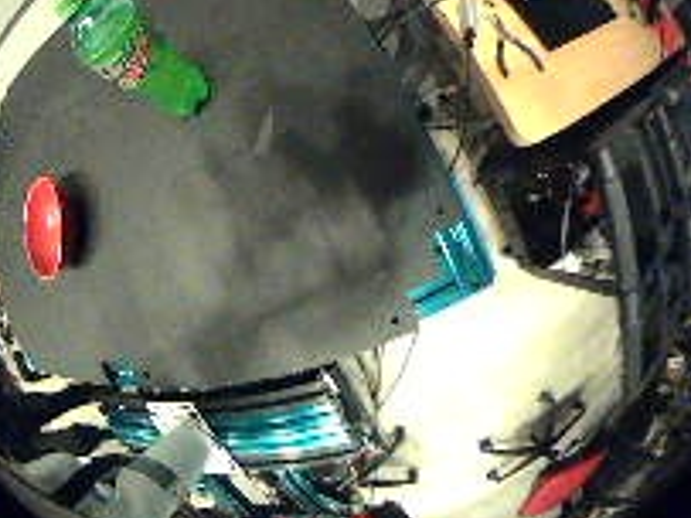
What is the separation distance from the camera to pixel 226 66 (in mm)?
261

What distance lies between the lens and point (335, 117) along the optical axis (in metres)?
0.267

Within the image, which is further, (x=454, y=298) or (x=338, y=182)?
(x=454, y=298)

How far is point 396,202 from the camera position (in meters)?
0.278

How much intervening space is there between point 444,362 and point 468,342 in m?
0.132

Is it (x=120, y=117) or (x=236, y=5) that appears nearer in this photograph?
(x=236, y=5)

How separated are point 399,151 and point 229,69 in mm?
255

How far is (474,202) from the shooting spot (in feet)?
3.411

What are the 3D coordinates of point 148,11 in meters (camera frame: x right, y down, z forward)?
(-0.382, -0.410, 0.246)

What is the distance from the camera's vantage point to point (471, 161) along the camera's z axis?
97.1cm

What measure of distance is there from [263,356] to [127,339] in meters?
0.215

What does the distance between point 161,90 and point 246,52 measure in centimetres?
13.8

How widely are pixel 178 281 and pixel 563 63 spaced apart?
65.5 centimetres

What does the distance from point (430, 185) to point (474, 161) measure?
876 millimetres

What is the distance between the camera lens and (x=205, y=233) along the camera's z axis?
29.3 cm

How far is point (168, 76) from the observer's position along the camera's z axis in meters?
0.185

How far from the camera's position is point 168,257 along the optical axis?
0.300m

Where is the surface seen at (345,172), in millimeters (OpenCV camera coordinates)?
(1, -93, 276)

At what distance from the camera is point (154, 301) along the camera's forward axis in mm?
309

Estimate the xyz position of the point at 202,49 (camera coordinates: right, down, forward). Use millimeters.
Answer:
(-215, -284, 258)
